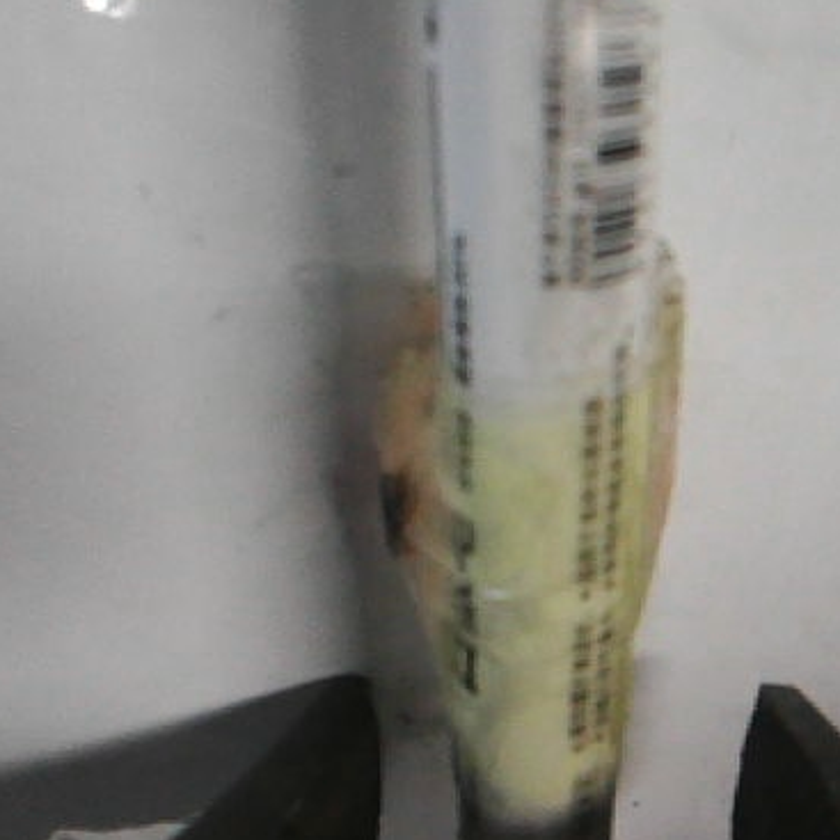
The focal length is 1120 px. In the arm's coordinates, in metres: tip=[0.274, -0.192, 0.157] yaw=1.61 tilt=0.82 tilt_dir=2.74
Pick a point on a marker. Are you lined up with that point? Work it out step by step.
Marker: at (532, 394)
Spot straight below the gripper: (558, 762)
Offset right in the picture ≈ -0.021 m
Offset up in the picture ≈ 0.023 m
Picture right, in the arm's axes = (cos(yaw), sin(yaw)) = (cos(1.61), sin(1.61)) = (-0.039, 0.999)
Picture up, in the arm's axes = (-sin(yaw), cos(yaw)) = (-0.999, -0.039)
Move = offset right × picture right + offset up × picture up = -0.021 × (-0.039, 0.999) + 0.023 × (-0.999, -0.039) = (-0.022, -0.022) m
Goal = tip + move = (0.274, -0.192) + (-0.022, -0.022) = (0.252, -0.214) m
Length of the move = √((-0.022)² + (-0.022)²) = 0.031 m
Lined up (within 0.02 m)? 0.031 ≥ 0.02, so no
